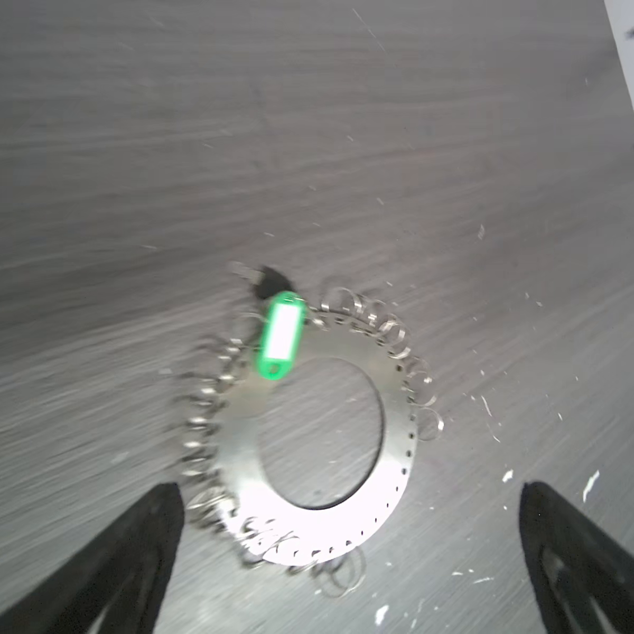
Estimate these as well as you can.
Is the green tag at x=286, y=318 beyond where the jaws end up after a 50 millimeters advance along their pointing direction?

Yes.

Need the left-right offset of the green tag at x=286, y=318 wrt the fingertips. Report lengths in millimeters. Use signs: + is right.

-32

